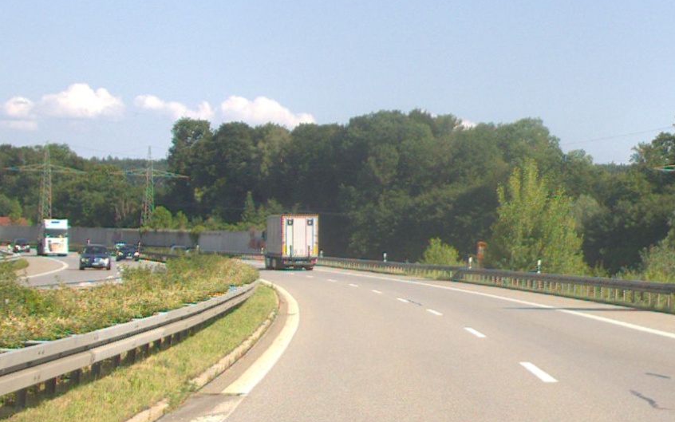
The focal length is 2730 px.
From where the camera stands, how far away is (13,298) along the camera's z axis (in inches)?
970

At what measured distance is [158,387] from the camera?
85.1ft

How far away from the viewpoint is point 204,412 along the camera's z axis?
81.6 feet

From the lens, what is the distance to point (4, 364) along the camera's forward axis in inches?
714

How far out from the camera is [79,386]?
24.9m

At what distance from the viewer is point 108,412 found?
21.7 m

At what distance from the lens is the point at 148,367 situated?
29.4 m
